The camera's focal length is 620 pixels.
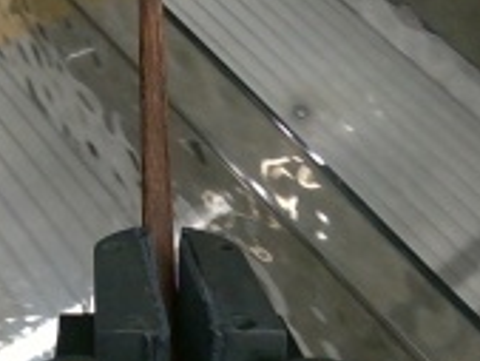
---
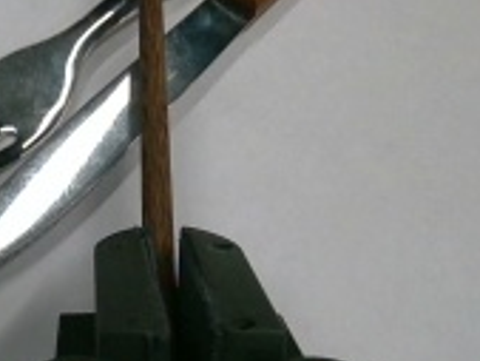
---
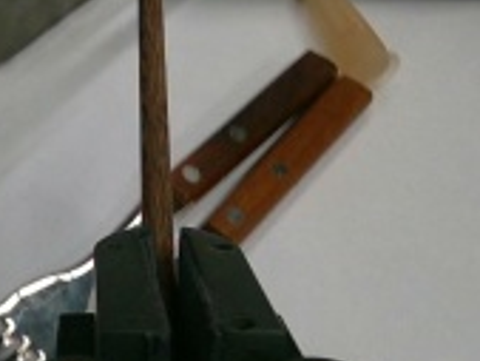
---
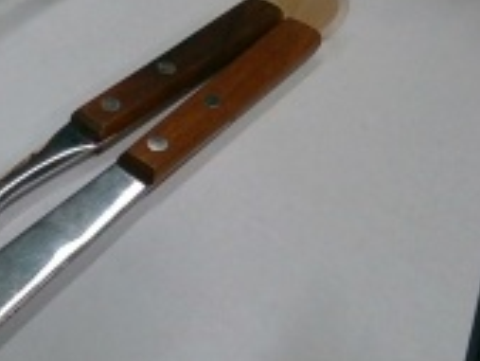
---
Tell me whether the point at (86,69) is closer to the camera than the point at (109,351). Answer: Nope
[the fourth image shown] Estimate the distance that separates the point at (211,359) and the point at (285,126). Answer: About 0.090m
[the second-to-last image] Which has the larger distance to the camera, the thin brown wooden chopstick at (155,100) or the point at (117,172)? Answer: The point at (117,172)
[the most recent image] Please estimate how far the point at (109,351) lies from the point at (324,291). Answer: About 0.059m
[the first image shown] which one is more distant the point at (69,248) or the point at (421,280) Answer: The point at (69,248)
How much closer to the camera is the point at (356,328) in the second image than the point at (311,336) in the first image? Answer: 0.068m
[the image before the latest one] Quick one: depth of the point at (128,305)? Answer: About 0.081m
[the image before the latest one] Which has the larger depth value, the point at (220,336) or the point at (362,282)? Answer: The point at (362,282)
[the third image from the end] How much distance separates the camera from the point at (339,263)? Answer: About 0.135m
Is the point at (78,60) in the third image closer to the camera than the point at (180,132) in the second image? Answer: Nope
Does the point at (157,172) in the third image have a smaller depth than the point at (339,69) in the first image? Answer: Yep
